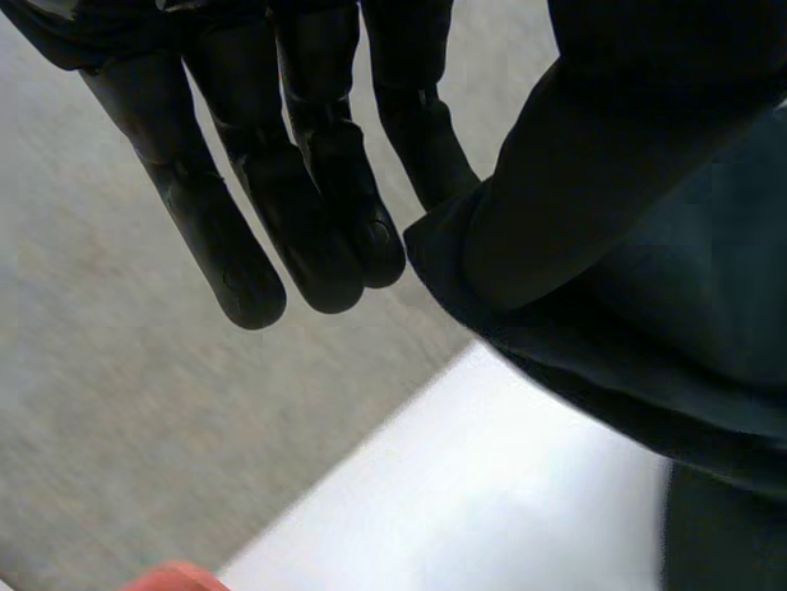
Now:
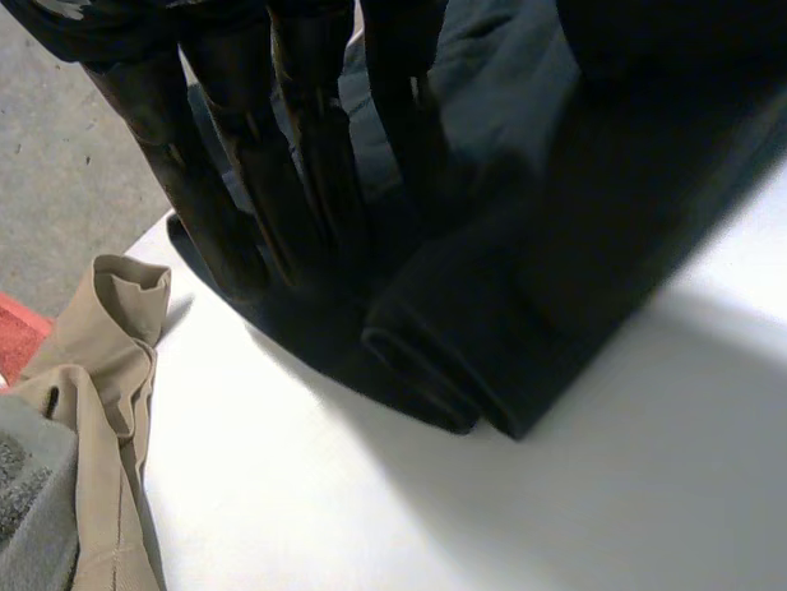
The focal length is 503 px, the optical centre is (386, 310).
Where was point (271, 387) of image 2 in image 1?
out of view
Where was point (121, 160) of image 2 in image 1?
[311, 415]
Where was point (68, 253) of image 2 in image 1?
[254, 498]
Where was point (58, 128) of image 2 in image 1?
[266, 391]
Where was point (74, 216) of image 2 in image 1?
[265, 465]
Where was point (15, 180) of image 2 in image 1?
[226, 434]
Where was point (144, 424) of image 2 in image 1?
out of view
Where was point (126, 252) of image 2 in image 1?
[304, 499]
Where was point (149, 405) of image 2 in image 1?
out of view
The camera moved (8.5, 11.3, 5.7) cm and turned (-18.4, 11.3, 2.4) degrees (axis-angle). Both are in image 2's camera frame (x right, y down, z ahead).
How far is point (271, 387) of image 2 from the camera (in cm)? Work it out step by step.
Same point in image 1: out of view, so can't triangulate
Estimated depth ≈ 19.5 cm
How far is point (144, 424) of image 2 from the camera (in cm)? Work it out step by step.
Same point in image 1: out of view, so can't triangulate
Estimated depth ≈ 23.9 cm
